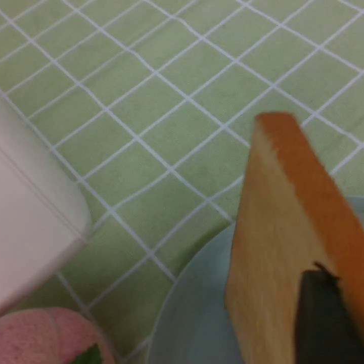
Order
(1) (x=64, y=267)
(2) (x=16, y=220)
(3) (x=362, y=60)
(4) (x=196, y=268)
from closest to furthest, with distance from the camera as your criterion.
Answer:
(2) (x=16, y=220), (4) (x=196, y=268), (1) (x=64, y=267), (3) (x=362, y=60)

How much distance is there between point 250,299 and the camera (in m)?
0.189

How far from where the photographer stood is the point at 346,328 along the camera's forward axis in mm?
86

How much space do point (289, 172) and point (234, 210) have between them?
0.157 metres

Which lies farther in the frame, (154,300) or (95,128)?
(95,128)

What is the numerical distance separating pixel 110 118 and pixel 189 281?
149mm

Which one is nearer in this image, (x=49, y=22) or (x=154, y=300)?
(x=154, y=300)

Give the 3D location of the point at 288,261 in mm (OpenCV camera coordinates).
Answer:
(31, 23, 131)

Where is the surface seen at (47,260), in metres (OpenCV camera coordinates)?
(-0.069, 0.041, 0.239)

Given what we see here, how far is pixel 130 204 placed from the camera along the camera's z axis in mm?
296

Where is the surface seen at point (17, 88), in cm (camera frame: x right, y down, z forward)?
(-13.2, -7.5, 37.8)

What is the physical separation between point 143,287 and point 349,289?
180mm

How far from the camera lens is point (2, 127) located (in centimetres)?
18.4

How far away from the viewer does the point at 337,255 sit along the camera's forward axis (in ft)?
0.338

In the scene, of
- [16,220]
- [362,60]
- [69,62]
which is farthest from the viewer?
[69,62]

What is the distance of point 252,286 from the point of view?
183 millimetres

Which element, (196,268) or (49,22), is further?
(49,22)

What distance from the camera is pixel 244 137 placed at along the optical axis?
0.305 meters

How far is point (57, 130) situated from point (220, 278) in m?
0.173

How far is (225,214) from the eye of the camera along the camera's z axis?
277mm

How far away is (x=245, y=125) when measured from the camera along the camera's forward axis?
0.310 meters

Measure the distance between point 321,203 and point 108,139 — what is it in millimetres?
235
